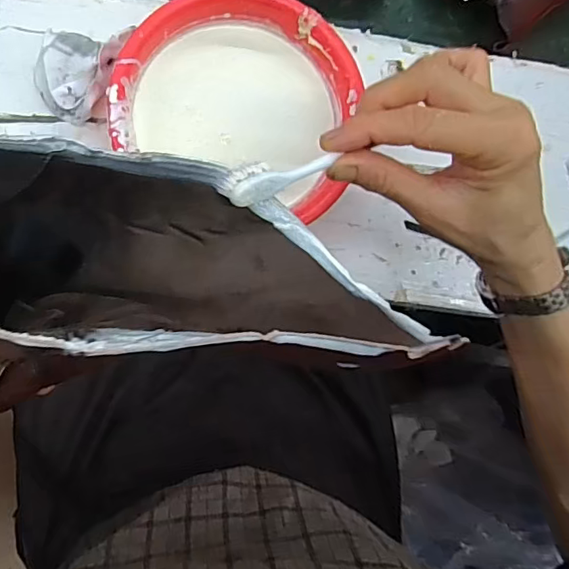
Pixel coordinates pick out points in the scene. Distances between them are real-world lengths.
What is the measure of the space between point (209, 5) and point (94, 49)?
9.7cm

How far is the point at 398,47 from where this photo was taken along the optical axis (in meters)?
0.470

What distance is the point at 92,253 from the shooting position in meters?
0.241

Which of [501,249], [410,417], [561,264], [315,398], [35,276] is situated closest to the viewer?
[35,276]

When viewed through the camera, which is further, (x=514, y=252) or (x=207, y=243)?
(x=514, y=252)

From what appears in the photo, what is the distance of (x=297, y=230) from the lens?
27.1 cm

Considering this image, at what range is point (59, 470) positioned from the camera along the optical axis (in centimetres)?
44.0

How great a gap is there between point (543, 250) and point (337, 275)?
0.396 ft

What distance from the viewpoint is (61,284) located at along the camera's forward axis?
0.807 ft

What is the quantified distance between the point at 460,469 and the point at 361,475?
0.395 metres

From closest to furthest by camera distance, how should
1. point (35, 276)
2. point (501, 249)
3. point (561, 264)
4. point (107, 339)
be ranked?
point (107, 339), point (35, 276), point (501, 249), point (561, 264)

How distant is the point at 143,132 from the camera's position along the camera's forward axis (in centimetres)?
36.9

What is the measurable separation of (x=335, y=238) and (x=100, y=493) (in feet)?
0.938

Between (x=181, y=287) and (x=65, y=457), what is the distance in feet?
0.933

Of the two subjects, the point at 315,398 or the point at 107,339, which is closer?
the point at 107,339

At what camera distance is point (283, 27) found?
38.1 centimetres

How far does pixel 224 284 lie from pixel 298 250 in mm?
45

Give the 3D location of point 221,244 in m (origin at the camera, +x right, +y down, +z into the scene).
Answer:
(-0.033, -0.021, 0.257)

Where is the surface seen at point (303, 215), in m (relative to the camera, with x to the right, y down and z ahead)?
(0.013, -0.053, 0.387)

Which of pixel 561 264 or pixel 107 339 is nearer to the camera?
pixel 107 339

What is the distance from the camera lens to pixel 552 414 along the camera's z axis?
363 millimetres

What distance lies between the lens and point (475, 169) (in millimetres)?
275

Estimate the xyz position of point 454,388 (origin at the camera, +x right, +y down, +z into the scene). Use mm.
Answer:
(229, 138, 812)
